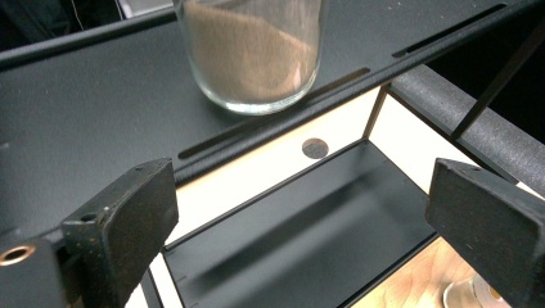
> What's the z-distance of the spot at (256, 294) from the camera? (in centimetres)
35.1
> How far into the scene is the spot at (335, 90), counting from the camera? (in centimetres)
15.2
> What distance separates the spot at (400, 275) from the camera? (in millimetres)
369
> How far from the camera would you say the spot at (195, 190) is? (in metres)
0.450
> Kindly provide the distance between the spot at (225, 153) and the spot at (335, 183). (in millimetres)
340
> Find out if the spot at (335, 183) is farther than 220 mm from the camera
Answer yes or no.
yes
